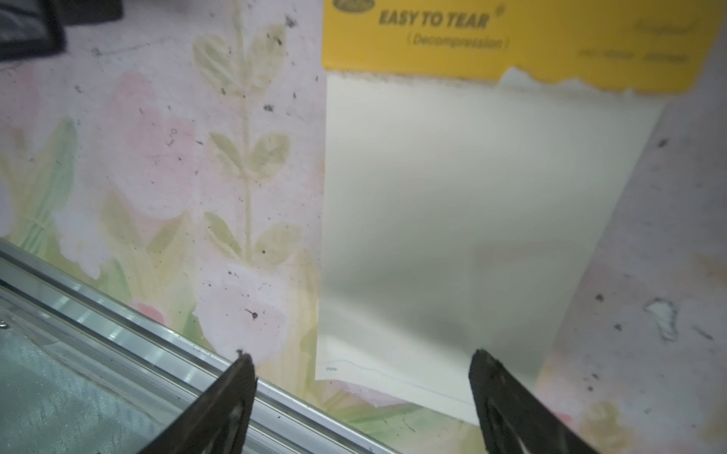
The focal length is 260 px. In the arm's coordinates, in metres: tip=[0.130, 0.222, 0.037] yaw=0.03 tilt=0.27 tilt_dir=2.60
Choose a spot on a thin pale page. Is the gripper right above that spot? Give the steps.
Thin pale page: at (475, 178)
Going straight down, the gripper lands at: (374, 321)
Offset right in the image ≈ 0.035 m
Offset up in the image ≈ 0.064 m
Image right, in the arm's axes = (cos(yaw), sin(yaw)) = (cos(0.03), sin(0.03)) = (1.000, 0.030)
Image up, in the arm's axes = (-sin(yaw), cos(yaw)) = (-0.030, 1.000)
Move = offset right × image right + offset up × image up = 0.035 × (1.000, 0.030) + 0.064 × (-0.030, 1.000) = (0.033, 0.065) m
Goal = tip + move = (0.130, 0.222) + (0.033, 0.065) = (0.163, 0.287) m
Distance to move = √(0.033² + 0.065²) = 0.073 m
Lined up (within 0.02 m)? 0.073 ≥ 0.02, so no
